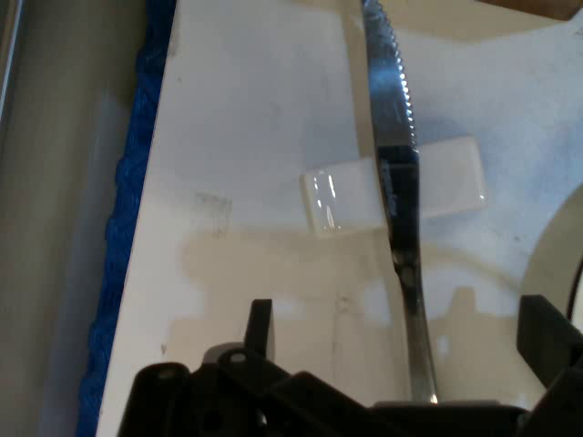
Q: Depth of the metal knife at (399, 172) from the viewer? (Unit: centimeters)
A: 22.9 cm.
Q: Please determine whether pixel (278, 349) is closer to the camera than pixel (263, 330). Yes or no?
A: No.
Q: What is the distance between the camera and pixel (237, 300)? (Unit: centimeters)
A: 26.2 cm.
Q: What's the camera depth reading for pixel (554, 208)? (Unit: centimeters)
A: 23.6 cm.
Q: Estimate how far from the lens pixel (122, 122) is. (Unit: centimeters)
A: 61.1 cm.
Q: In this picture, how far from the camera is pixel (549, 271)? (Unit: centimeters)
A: 23.5 cm.
